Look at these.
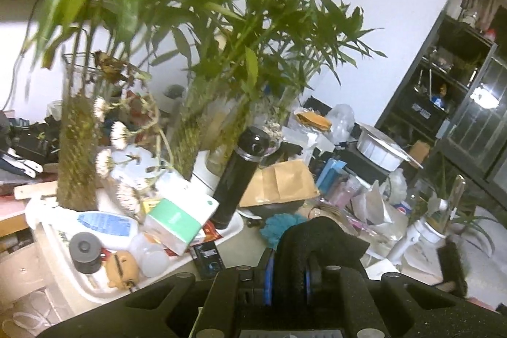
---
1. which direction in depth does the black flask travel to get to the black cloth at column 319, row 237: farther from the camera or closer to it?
closer
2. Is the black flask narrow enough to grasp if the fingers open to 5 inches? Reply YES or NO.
YES
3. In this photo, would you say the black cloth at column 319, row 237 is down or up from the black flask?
down
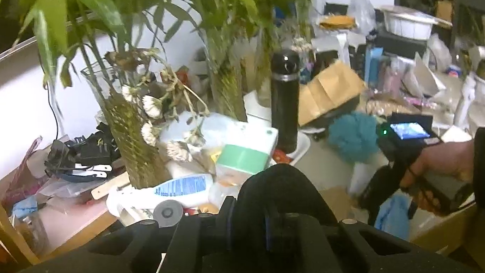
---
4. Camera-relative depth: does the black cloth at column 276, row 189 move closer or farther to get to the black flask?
farther
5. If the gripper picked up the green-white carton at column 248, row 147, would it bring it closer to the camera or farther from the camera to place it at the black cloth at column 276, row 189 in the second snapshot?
closer
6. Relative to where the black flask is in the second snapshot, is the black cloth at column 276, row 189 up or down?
down
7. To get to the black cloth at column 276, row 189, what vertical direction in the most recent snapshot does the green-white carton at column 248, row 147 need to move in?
down
